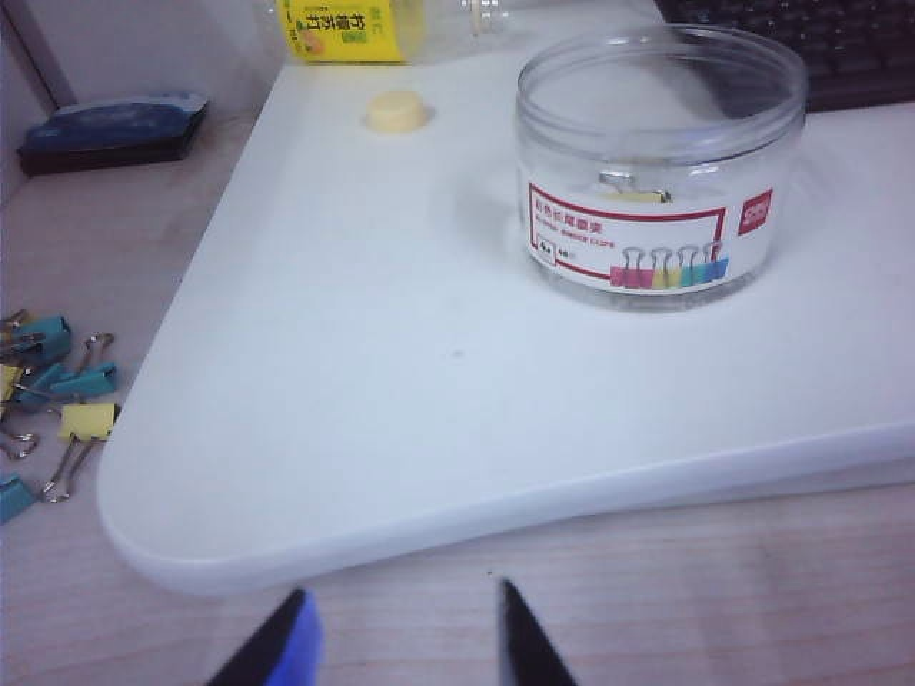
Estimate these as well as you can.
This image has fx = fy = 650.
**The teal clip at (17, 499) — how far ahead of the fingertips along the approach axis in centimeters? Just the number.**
13.6

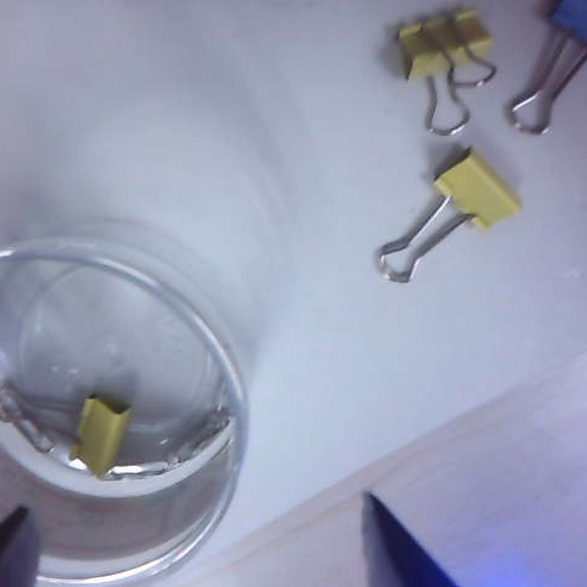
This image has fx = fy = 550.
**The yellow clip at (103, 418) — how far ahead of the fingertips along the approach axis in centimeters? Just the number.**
9.0

